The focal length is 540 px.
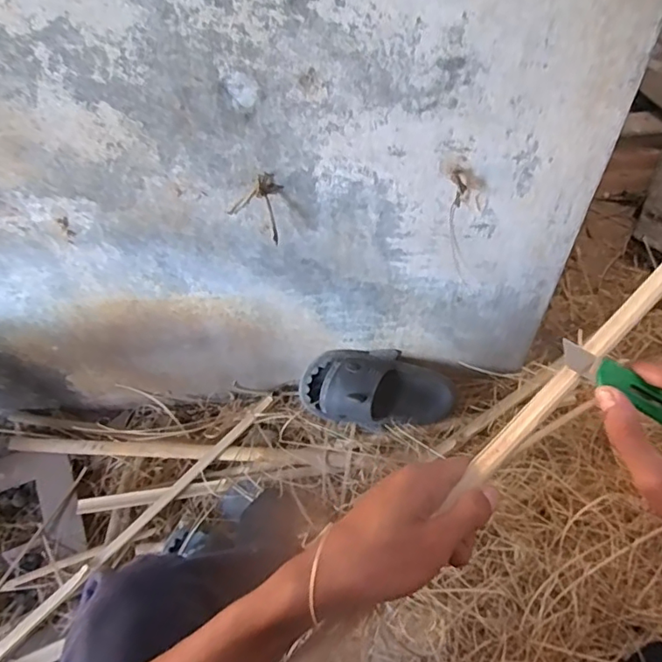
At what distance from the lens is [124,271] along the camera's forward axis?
79.9 centimetres

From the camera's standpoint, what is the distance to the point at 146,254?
2.521ft

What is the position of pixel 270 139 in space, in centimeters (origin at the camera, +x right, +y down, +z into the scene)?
(-6.9, -22.0, 62.0)

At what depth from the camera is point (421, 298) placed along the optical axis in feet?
2.83

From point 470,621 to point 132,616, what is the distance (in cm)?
55.2

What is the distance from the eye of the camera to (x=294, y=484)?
0.96 metres

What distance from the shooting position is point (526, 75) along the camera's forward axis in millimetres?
568

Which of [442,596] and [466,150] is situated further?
[442,596]

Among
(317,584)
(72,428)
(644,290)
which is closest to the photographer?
(317,584)

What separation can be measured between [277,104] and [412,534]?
46.3cm

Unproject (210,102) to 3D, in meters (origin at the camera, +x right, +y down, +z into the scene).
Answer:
(-0.130, -0.247, 0.584)

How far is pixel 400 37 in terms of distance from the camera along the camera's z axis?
532 millimetres

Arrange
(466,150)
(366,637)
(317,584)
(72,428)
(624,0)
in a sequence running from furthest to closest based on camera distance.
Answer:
(72,428), (366,637), (466,150), (624,0), (317,584)

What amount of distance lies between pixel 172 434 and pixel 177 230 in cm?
47.2

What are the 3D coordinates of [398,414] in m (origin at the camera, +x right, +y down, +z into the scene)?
(0.122, 0.152, 0.981)

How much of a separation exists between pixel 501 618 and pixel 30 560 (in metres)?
0.78

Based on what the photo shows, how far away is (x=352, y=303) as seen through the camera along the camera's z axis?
34.52 inches

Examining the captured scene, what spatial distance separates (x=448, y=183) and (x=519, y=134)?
0.10m

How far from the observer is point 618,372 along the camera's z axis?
364 mm

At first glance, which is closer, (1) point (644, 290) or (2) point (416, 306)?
(1) point (644, 290)

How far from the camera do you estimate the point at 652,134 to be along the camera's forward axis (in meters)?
1.40

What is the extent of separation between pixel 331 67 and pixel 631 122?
3.970 feet

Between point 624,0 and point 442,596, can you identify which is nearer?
point 624,0
